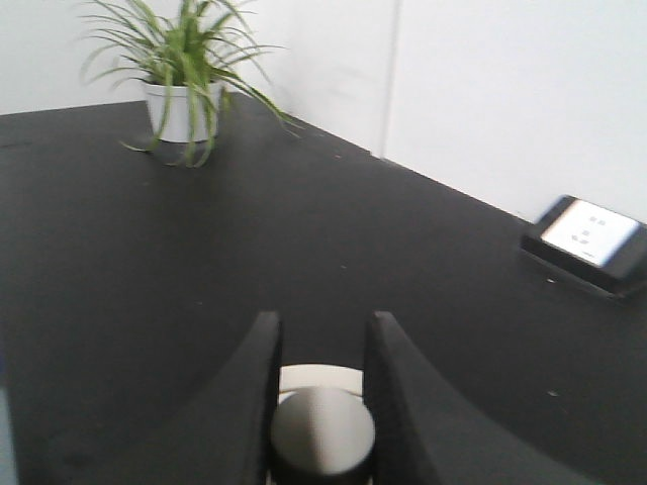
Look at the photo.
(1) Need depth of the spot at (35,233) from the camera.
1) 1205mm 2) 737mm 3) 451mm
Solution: 2)
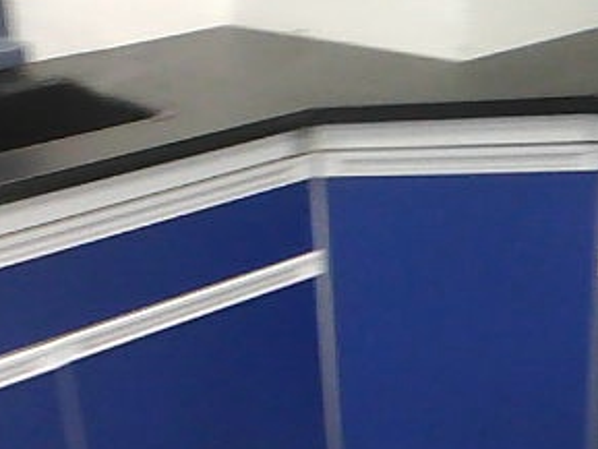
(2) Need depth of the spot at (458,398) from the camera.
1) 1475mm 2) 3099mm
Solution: 1)
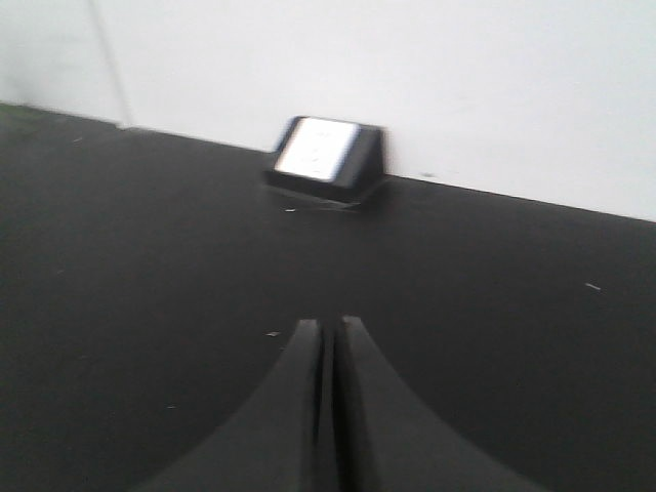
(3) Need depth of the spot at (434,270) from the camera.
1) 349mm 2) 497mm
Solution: 2)
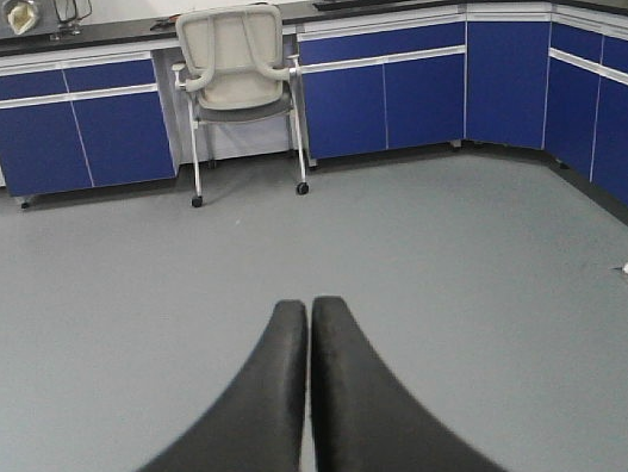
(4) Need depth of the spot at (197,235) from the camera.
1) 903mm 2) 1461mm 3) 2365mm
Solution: 3)
